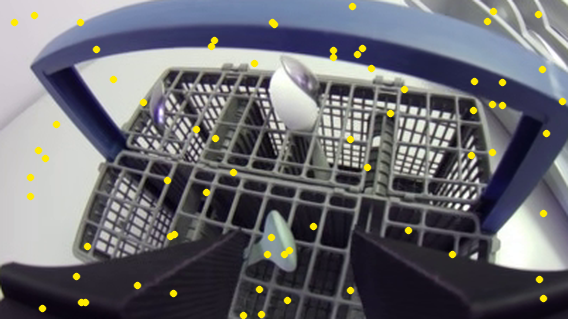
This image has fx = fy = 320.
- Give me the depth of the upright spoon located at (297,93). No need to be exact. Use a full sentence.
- The estimated depth of the upright spoon located at (297,93) from the camera is 16 centimeters.
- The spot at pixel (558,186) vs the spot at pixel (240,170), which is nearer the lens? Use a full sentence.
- Measured from the camera, the closer of the spot at pixel (558,186) and the spot at pixel (240,170) is the spot at pixel (240,170).
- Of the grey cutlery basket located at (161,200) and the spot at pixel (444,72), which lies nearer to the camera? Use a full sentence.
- Between the grey cutlery basket located at (161,200) and the spot at pixel (444,72), the one closer to the camera is the spot at pixel (444,72).
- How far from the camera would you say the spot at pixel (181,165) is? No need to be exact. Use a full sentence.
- The z-distance from the camera to the spot at pixel (181,165) is 17 centimeters.
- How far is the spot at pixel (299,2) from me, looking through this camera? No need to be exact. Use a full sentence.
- The spot at pixel (299,2) sits 7 centimeters from the camera.
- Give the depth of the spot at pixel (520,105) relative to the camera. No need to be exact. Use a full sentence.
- Relative to the camera, the spot at pixel (520,105) sits at a depth of 6 centimeters.
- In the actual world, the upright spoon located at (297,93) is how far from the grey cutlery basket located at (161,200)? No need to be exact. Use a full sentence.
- The distance separating the upright spoon located at (297,93) and the grey cutlery basket located at (161,200) is roughly 9 centimeters.
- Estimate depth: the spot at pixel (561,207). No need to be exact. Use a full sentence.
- The spot at pixel (561,207) is at a depth of 22 centimeters.
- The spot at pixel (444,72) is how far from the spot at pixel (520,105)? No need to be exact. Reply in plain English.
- Straight-line distance, the spot at pixel (520,105) to the spot at pixel (444,72): 2 centimeters.
